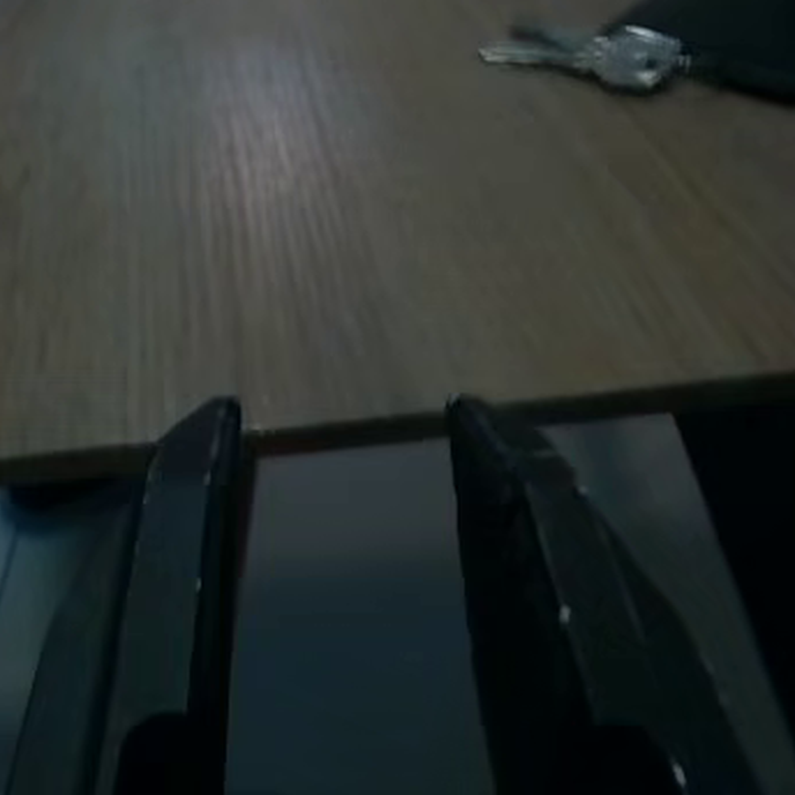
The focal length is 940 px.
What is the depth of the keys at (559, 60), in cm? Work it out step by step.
Physical span ≈ 6.0 cm
Endpoints: (484, 60), (689, 60)
Span in the image = 689 − 484 = 205 px
Distance from the camera = focal length × physical span / span in the image = 940 × 6.0 / 205 = 27.5 cm
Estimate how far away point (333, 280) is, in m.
0.212
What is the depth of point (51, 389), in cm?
19.3
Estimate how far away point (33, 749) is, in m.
0.065
